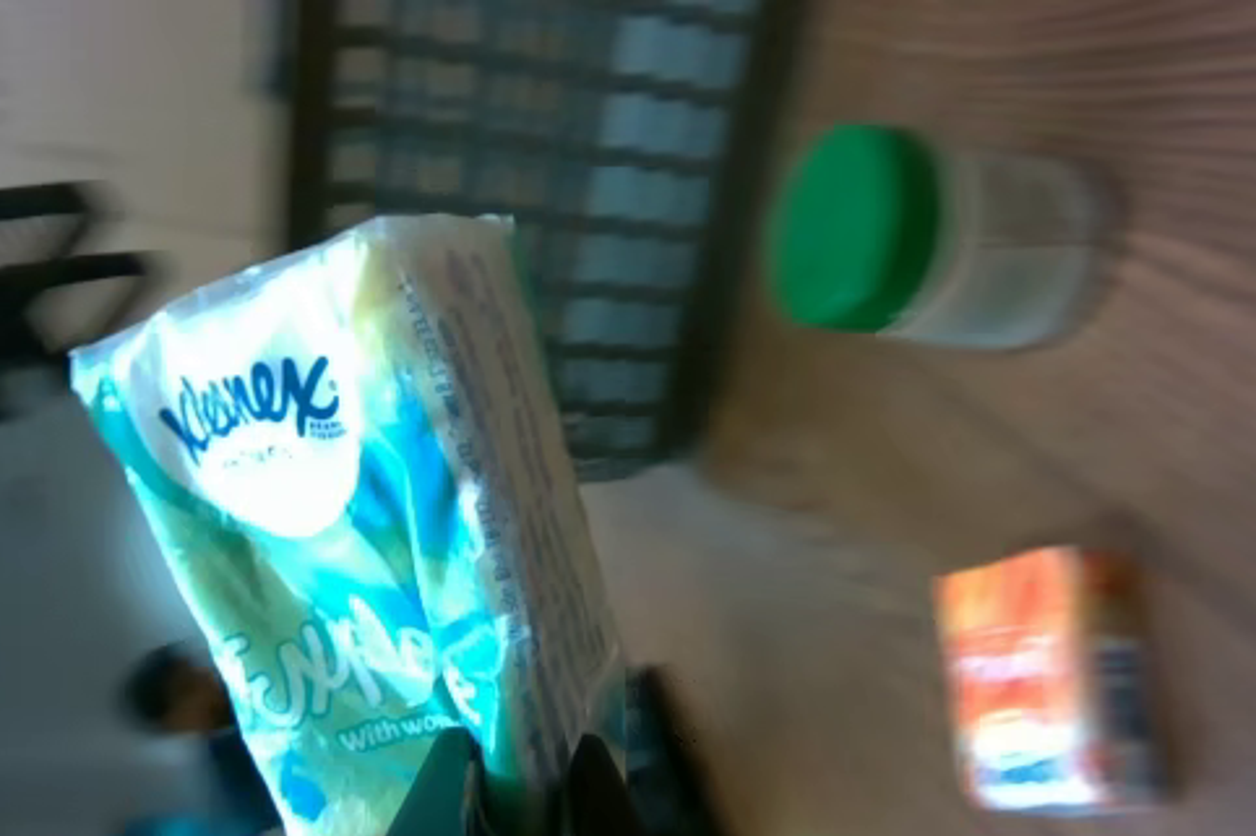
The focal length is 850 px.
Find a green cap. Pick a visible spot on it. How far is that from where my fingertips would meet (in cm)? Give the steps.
Where the fingertips would meet: at (532, 775), depth: about 9.5 cm
Green cap: at (858, 212), depth: about 25.8 cm
Ahead = object depth - fingertip depth = 25.8 - 9.5 = 16.3 cm
Right of the fingertips: about 9.9 cm
Down from the fingertips: about -11.2 cm
Distance = sqrt(ahead^2 + right^2 + down^2) = sqrt(16.3^2 + 9.9^2 + (-11.2)^2) = 22.1 cm
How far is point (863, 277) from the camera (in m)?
0.256
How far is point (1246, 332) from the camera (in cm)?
22.5
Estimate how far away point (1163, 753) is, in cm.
23.8
